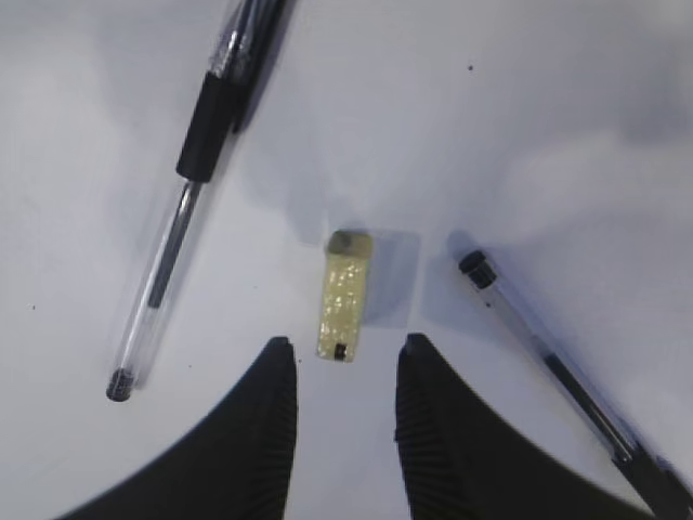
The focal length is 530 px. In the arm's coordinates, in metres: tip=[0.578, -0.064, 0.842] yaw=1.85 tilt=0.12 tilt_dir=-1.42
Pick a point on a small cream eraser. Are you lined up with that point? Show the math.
Small cream eraser: at (344, 294)
Going straight down, the gripper lands at: (352, 294)
Error right in the image ≈ -0.002 m
Error up in the image ≈ 0.000 m
Image right, in the arm's axes = (cos(yaw), sin(yaw)) = (cos(1.85), sin(1.85)) = (-0.276, 0.961)
Image up, in the arm's axes = (-sin(yaw), cos(yaw)) = (-0.961, -0.276)
Move = error right · image right + error up · image up = -0.002 · (-0.276, 0.961) + 0.000 · (-0.961, -0.276) = (0.001, -0.002) m
Goal = tip + move = (0.578, -0.064) + (0.001, -0.002) = (0.579, -0.066) m
Length of the move = √(0.001² + (-0.002)²) = 0.002 m
Lined up (within 0.02 m)? 0.002 < 0.02, so yes
